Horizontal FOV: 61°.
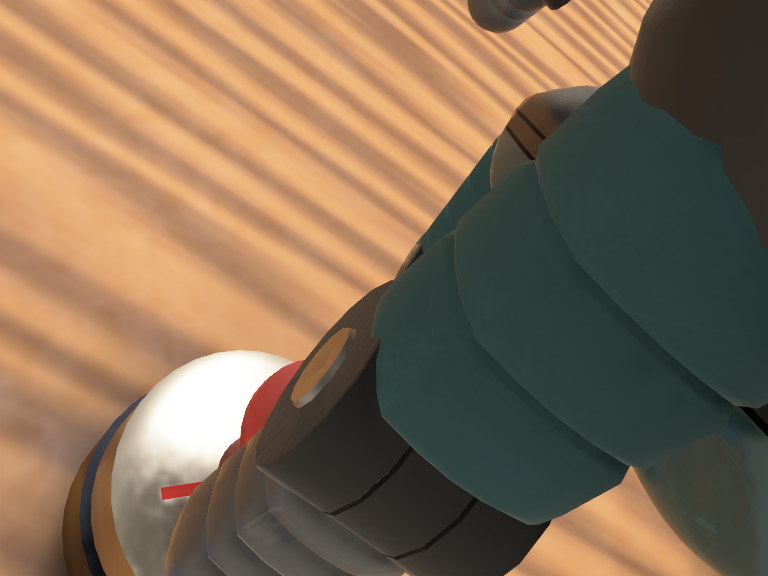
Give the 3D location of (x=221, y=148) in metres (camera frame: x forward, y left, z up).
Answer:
(0.405, 0.102, 0.087)

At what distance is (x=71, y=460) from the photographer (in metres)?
0.283

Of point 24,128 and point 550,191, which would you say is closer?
point 550,191

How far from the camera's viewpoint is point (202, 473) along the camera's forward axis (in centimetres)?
23.0

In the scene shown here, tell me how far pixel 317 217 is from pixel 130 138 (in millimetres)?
121

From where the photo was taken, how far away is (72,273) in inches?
12.59

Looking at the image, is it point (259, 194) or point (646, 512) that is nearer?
point (259, 194)

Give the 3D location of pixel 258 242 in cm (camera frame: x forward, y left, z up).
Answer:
(38.8, 7.5, 2.7)

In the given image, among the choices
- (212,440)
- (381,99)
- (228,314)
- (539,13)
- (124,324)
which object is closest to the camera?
(212,440)

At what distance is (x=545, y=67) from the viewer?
68.9 centimetres

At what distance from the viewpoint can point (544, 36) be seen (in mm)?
720

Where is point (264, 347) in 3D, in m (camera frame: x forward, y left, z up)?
(0.359, 0.066, -0.033)

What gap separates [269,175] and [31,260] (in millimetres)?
154

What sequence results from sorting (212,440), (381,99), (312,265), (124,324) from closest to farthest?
(212,440)
(124,324)
(312,265)
(381,99)

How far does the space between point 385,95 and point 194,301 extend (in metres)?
0.256

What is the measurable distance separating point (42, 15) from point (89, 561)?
30.8 cm

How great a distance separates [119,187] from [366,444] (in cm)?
35.2

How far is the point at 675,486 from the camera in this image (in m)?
0.068

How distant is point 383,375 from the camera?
0.039 m

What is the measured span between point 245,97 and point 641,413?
1.431 feet

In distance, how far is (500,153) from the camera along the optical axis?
0.126 meters

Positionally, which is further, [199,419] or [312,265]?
[312,265]

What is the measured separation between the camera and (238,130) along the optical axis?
0.419 m
